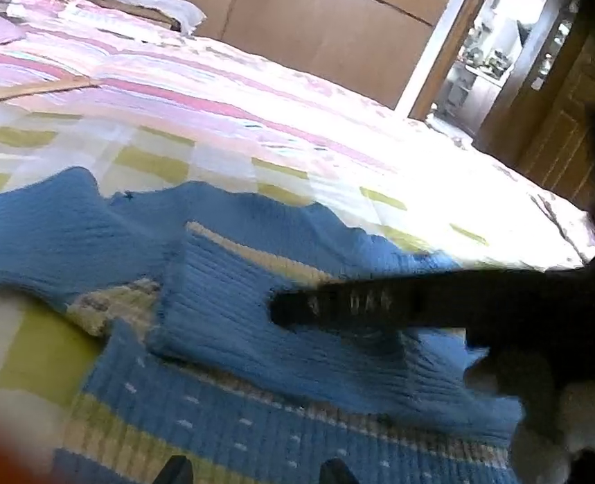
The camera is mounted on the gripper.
- I'm wondering how far the point at <54, 229> is from the point at <6, 156>. Use cm.
- 13 cm.
- Tell me whether the blue knitted sweater at pixel <253, 313> is closer to the camera than the point at <150, 22>. (yes/no)
- Yes.
- What's the distance to the point at <54, 229> from the camera position in cm?
- 23 cm.
- What is the direct line distance between the blue knitted sweater at pixel <253, 313> and the point at <212, 122> in cm?
- 37 cm.
- Give the 3D distance separating the point at <503, 136> and the point at <246, 351>. Use cm.
- 376 cm.
- Which is nearer in depth, the point at <246, 351> or the point at <6, 156>?
- The point at <246, 351>.
